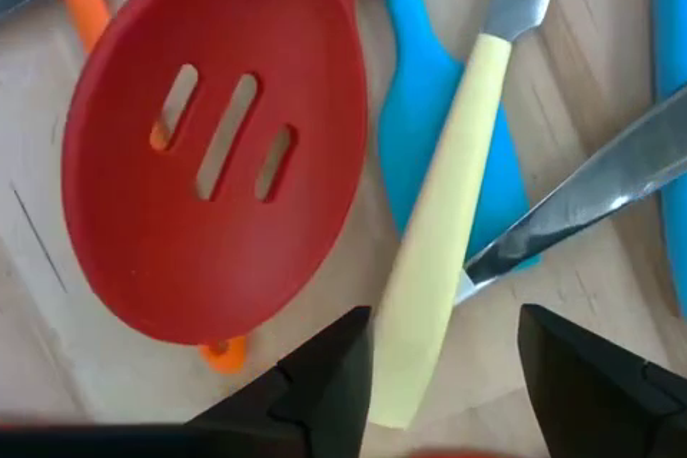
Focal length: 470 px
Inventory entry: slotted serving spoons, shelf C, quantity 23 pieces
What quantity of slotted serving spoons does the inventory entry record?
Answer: 23 pieces
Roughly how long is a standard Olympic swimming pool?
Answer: A standard Olympic swimming pool is 50 metres long.
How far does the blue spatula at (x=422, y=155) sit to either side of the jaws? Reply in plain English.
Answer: Around 0.008 metres to the left.
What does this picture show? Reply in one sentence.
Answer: A black gripper is held over a wooden surface with several kitchen utensils on it, including a red slotted spoon, a utensil with a pale yellow handle and a blue spatula.
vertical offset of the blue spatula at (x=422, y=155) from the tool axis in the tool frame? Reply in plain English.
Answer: It's 0.034 metres up.
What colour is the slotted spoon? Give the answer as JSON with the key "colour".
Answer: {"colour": "red"}
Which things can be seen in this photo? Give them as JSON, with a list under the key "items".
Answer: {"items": ["slotted spoon", "utensil with a pale yellow handle", "blue spatula", "shiny metal utensil", "orange utensil", "black gripper fingers", "wooden surface"]}
